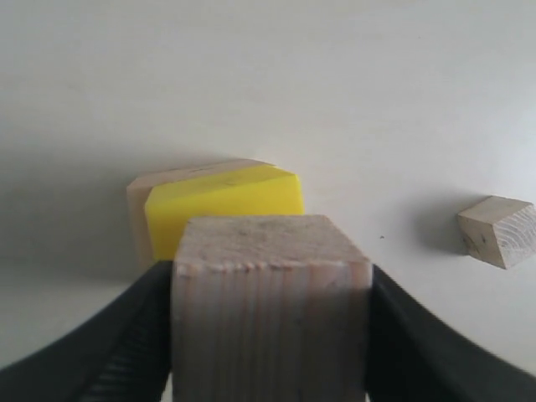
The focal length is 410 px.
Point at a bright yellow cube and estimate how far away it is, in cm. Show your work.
Pixel: (263, 188)
Opposite edges: (147, 225), (301, 195)
Span in the image = √((301 - 147)² + (225 - 195)²) = 157 px
Physical span ≈ 5.9 cm
Distance from the camera = focal length × physical span / span in the image = 410 × 5.9 / 157 = 15.4 cm
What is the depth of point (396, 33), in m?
0.317
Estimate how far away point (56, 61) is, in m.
0.269
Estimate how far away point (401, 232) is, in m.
0.334
